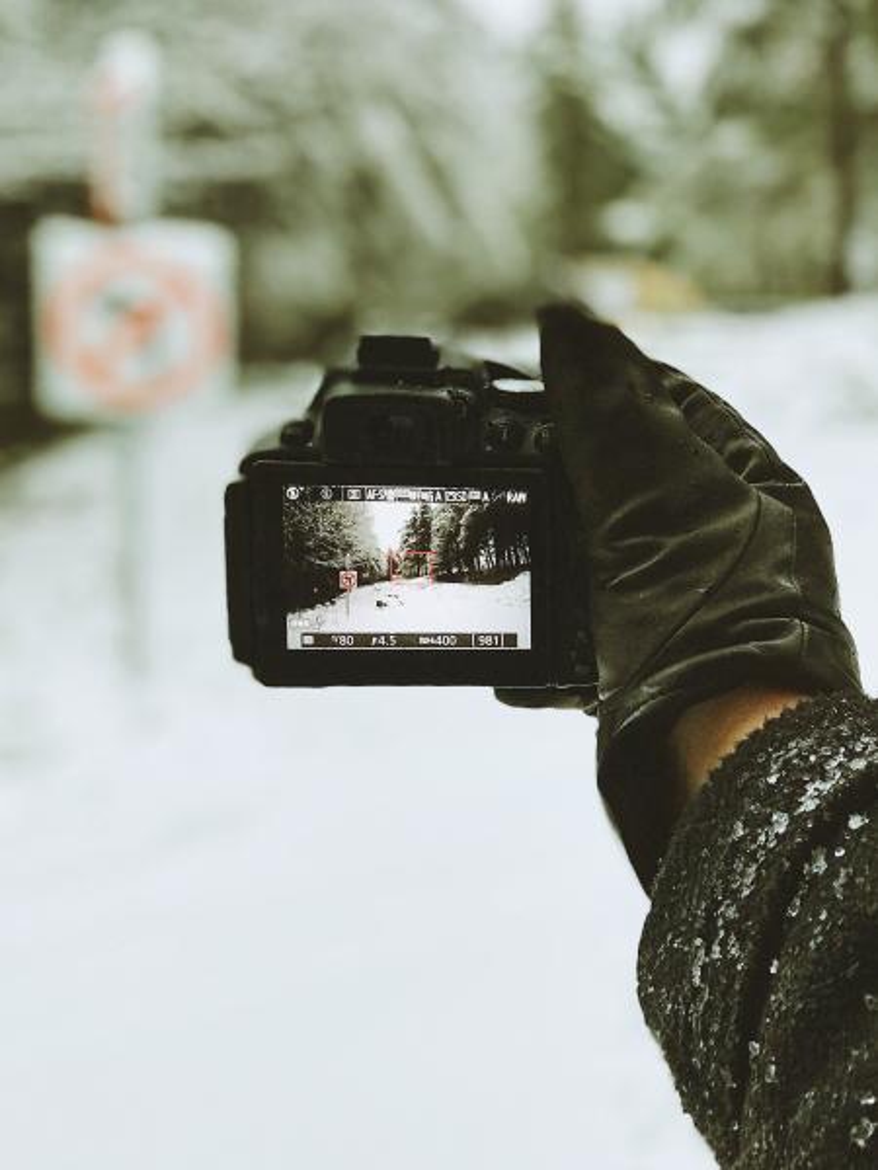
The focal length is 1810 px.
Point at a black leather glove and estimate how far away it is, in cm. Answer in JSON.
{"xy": [681, 558], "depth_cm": 48.3}
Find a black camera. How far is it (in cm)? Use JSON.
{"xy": [410, 535], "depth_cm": 51.8}
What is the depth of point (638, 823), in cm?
46.0
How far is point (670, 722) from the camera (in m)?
0.465
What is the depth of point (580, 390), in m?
0.494
